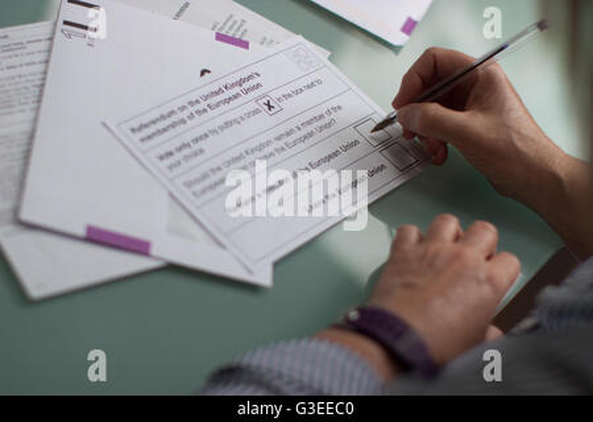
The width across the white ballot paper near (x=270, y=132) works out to 13.5 centimetres.
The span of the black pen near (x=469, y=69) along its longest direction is 13.8 centimetres.
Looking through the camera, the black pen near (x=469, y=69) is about 50.1 centimetres away.
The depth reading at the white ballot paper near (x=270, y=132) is 48.7 centimetres.
